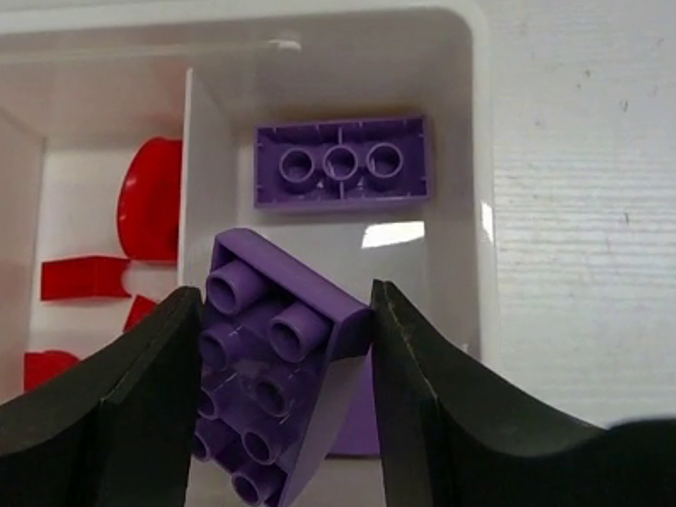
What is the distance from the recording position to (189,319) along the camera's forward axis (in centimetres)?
12.4

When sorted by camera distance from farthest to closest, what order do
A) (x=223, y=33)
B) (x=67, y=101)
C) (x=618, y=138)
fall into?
1. (x=618, y=138)
2. (x=67, y=101)
3. (x=223, y=33)

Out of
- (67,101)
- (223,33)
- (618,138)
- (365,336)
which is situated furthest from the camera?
(618,138)

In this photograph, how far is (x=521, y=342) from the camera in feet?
0.841

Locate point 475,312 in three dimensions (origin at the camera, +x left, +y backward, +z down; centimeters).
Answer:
(-3.5, -17.3, 1.5)

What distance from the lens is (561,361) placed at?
0.254 meters

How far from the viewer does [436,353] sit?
0.338 ft

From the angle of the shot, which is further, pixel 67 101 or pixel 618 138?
pixel 618 138

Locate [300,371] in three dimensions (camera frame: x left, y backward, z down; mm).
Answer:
(8, -137, 24)

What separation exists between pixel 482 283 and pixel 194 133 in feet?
0.338

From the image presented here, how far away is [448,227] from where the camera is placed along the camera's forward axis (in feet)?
0.735

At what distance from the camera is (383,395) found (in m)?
0.113

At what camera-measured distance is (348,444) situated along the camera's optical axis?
8.91 inches

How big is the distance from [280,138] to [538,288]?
11.3 cm

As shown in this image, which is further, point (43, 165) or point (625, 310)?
point (43, 165)

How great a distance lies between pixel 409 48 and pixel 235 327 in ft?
0.347

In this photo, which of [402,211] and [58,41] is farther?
[402,211]

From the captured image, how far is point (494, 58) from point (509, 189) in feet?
0.179

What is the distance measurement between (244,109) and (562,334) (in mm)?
145

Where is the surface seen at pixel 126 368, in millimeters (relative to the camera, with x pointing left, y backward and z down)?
(31, -97, 17)

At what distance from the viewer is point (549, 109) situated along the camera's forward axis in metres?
0.266

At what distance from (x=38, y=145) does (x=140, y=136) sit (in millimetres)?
44

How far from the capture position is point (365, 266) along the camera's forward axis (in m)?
0.261
